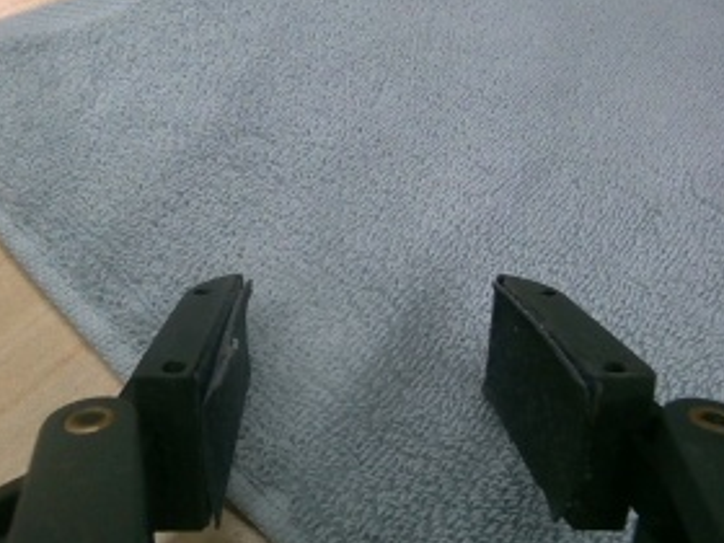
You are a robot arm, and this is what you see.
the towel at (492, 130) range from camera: 17.1 cm
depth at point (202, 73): 15.7 cm
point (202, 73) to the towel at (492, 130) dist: 8.6 cm
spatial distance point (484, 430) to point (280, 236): 5.8 cm
